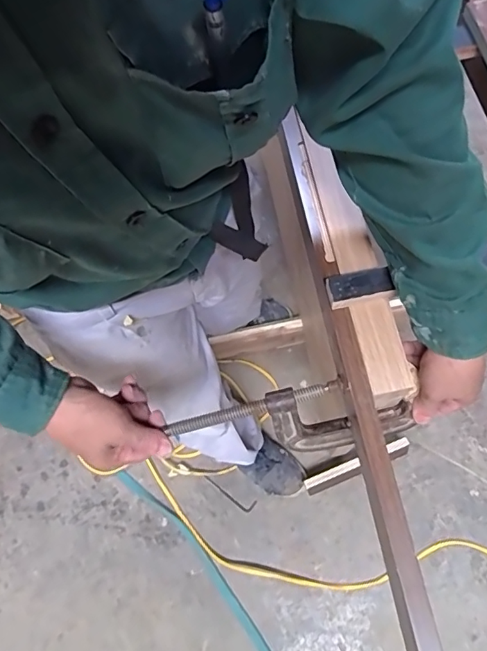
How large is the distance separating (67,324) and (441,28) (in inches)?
17.85

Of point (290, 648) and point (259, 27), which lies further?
point (290, 648)

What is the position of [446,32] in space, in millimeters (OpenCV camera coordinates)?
(129, -187, 285)

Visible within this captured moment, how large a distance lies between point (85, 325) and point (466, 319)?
1.305 ft

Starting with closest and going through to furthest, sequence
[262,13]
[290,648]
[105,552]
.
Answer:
1. [262,13]
2. [290,648]
3. [105,552]

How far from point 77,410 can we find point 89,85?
300 mm

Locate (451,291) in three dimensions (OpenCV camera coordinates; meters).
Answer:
(0.170, -0.029, 0.383)

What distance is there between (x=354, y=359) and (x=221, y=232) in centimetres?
19.2

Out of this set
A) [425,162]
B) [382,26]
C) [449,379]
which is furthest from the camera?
[449,379]

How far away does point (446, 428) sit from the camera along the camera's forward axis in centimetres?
117.7

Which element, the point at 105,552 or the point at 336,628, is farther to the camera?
the point at 105,552

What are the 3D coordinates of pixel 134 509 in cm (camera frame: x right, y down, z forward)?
(-25.4, 43.0, 122.5)

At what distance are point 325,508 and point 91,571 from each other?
55.6 cm

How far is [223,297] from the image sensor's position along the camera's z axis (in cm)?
72.8

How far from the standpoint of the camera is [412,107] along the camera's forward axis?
31.3cm

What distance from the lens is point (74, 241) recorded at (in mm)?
331

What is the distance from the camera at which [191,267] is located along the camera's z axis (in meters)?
0.507

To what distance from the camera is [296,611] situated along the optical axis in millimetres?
1102

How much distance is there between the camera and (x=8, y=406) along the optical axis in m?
0.439

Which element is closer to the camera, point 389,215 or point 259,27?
point 259,27

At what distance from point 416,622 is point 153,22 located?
43.6 cm

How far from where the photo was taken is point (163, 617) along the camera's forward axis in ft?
3.762

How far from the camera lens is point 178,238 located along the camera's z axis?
1.337 feet
